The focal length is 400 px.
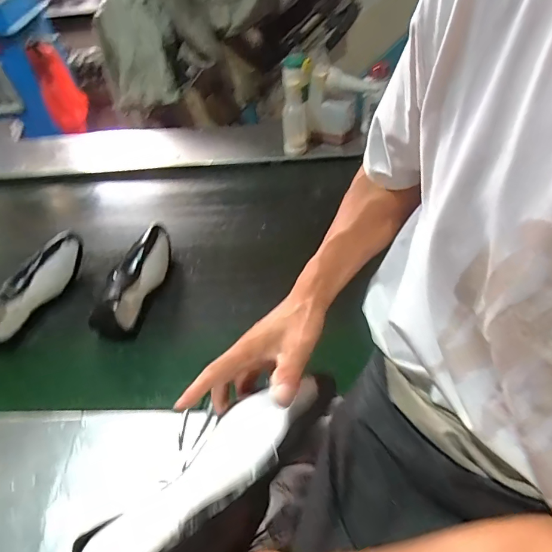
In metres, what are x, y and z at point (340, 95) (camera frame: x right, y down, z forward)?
(0.187, -0.525, 1.156)

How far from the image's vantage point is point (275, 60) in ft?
4.97

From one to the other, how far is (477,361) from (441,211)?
13.1 cm

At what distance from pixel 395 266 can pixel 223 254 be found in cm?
58.7

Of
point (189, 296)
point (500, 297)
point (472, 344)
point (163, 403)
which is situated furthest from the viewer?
point (189, 296)

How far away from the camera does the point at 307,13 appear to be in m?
1.41

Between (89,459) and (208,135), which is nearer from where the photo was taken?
(89,459)

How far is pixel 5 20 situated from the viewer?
1808mm

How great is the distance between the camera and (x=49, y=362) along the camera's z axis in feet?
2.84

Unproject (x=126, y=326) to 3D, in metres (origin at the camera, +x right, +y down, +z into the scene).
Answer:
(-0.299, 0.101, 0.798)

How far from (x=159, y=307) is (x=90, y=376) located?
0.636 ft

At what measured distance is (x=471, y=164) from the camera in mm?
260

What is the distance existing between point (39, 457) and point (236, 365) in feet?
1.56

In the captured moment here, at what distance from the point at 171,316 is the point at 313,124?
0.71 metres

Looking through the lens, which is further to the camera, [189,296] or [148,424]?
[189,296]

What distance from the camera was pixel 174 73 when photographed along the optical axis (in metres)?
1.48

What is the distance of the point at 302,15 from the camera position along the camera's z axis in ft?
4.67

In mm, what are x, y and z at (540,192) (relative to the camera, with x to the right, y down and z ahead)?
(148, -47, 222)

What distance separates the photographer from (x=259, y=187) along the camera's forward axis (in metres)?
1.12

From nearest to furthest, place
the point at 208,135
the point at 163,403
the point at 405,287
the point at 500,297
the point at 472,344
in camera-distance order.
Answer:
the point at 500,297 → the point at 472,344 → the point at 405,287 → the point at 163,403 → the point at 208,135

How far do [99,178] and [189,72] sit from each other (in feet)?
1.89

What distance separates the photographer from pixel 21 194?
1.19 metres

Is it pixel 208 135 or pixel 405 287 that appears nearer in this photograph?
pixel 405 287
